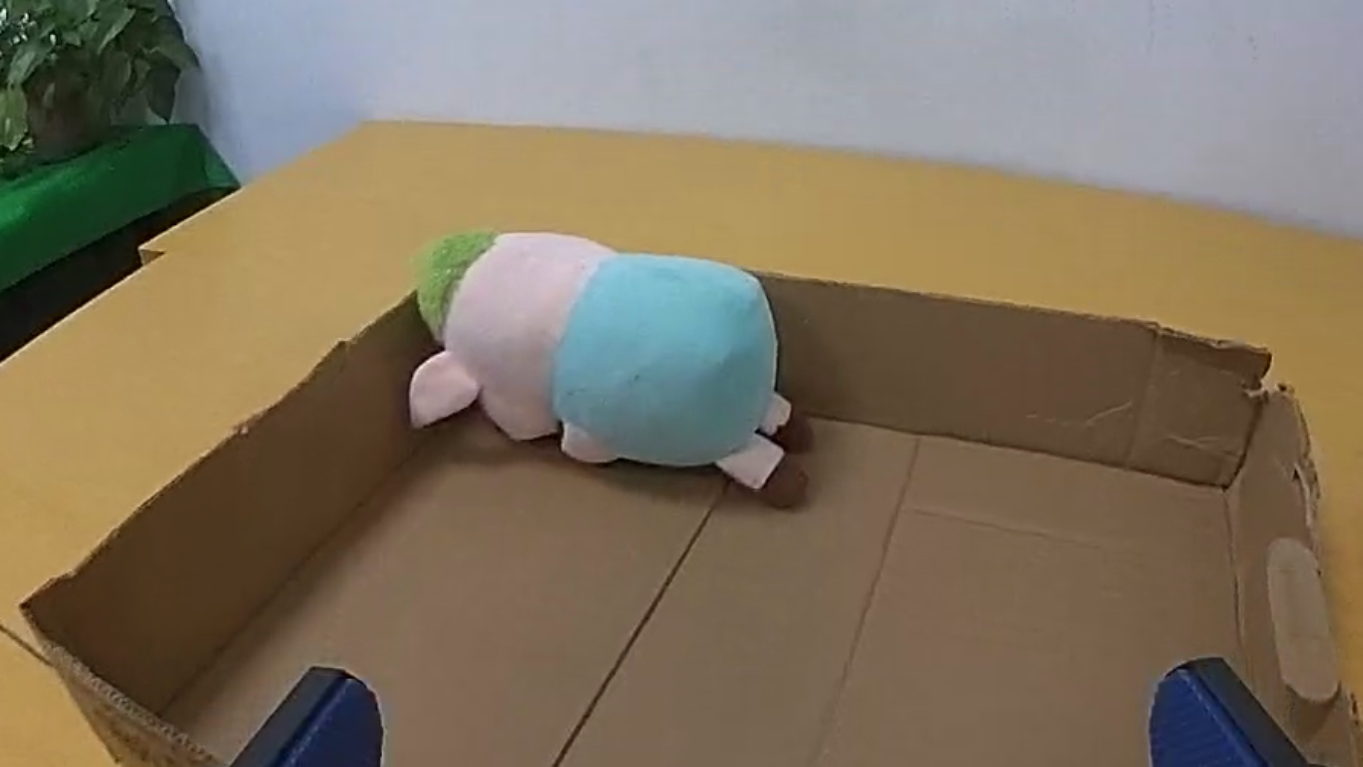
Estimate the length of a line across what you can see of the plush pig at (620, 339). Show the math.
Physical size ≈ 10.2 cm
Opposite edges: (593, 463), (639, 254)
Apparent size = √((639 − 593)² + (463 − 254)²) = 214 px
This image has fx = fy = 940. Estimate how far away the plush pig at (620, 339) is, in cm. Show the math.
Distance from the camera = focal length × physical size ÷ apparent size = 940 × 10.2 ÷ 214 = 44.8 cm
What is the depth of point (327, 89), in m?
1.065
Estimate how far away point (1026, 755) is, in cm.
32.1
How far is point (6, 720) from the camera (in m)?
0.306
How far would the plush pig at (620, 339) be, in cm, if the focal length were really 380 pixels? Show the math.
Distance from the camera = focal length × physical size ÷ apparent size = 380 × 10.2 ÷ 214 = 18.1 cm
